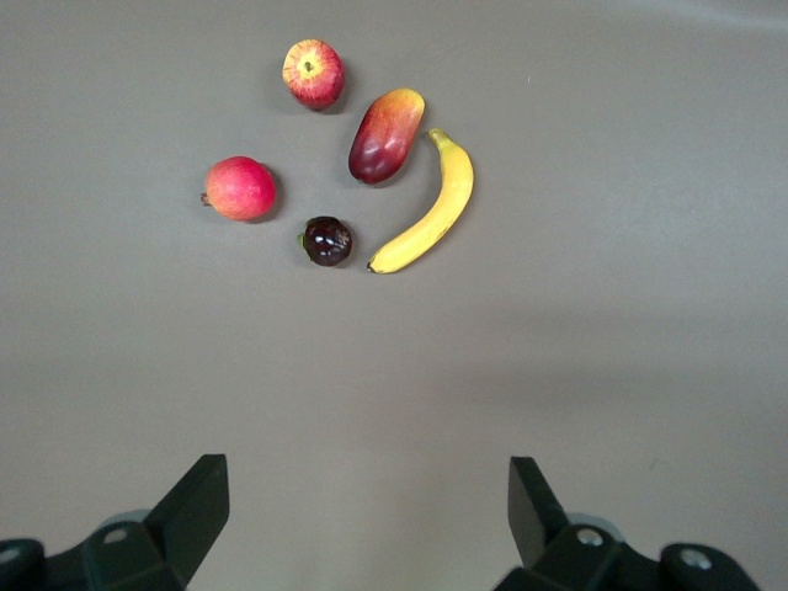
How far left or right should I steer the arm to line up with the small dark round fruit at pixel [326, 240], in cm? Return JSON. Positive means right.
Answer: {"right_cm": -7.4}
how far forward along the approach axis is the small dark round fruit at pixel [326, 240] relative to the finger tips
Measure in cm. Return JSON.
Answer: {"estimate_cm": 41.1}
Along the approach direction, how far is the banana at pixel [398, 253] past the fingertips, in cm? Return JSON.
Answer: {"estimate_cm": 42.3}
